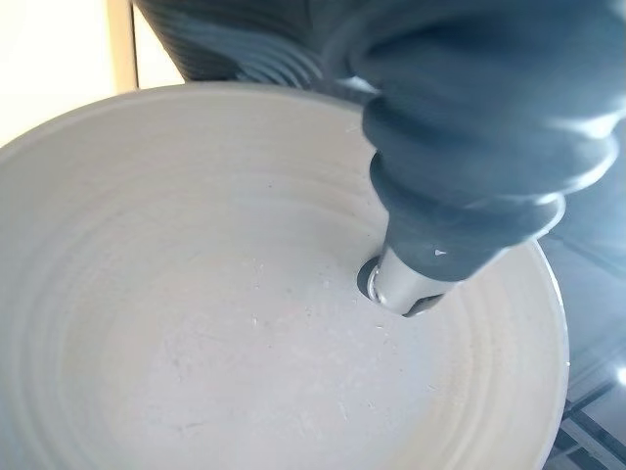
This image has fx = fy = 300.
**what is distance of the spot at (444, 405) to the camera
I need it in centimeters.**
about 13.1cm

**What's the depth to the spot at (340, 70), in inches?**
about 3.5in

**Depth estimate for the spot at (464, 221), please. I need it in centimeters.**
about 8.3cm

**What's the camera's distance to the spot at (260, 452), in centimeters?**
about 12.4cm

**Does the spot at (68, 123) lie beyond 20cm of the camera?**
nope

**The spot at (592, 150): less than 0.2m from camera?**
yep

